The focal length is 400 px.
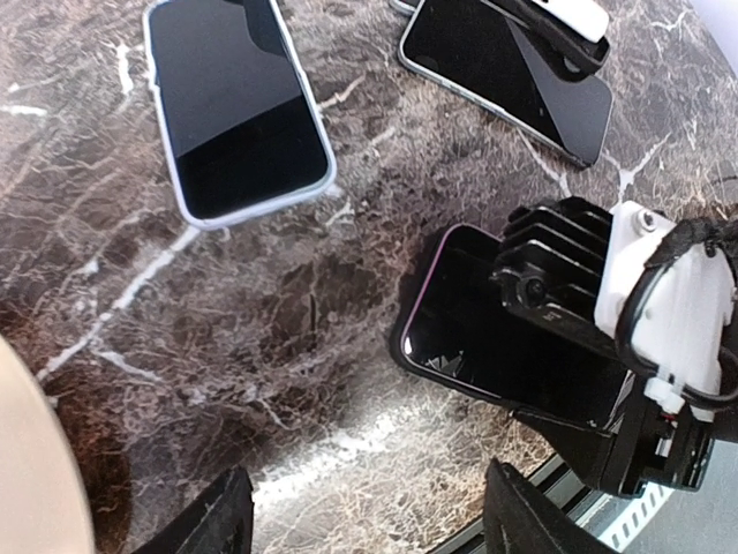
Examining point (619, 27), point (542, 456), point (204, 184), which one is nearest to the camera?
point (204, 184)

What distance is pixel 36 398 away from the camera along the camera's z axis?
0.133 meters

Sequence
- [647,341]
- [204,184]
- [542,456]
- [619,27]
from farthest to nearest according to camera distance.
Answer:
[619,27]
[542,456]
[204,184]
[647,341]

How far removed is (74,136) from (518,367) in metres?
0.264

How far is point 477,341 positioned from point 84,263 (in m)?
0.196

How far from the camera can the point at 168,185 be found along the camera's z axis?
17.5 cm

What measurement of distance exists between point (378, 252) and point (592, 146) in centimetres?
16.3

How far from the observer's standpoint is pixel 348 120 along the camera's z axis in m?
0.196

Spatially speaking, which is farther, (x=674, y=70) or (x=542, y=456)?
(x=674, y=70)

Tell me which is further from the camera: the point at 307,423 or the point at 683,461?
the point at 307,423

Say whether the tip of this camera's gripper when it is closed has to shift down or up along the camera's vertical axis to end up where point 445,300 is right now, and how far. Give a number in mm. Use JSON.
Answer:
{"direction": "up", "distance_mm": 44}

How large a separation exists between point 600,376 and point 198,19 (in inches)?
12.00

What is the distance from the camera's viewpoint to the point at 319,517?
6.71 inches

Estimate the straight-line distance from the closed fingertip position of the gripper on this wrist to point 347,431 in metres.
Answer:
0.088

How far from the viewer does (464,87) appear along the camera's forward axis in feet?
0.668

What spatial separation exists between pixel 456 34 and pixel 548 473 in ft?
0.875

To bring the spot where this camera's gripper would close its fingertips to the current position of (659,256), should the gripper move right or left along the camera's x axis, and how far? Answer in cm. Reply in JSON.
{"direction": "right", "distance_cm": 8.0}

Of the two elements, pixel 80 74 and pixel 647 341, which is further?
pixel 80 74

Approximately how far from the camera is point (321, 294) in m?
0.184

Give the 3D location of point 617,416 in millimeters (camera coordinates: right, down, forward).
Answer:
(169, 90, 211)

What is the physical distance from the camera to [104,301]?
0.533 feet

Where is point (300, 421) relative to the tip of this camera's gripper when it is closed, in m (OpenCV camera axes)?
(-0.030, 0.012, 0.083)

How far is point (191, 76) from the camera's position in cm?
17.1

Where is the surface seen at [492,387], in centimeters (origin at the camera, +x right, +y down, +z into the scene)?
(6.5, 5.3, 18.1)

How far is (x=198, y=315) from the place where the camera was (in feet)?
0.563

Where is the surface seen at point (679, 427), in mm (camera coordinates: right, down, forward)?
(111, 52, 99)

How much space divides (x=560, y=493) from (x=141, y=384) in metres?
0.242
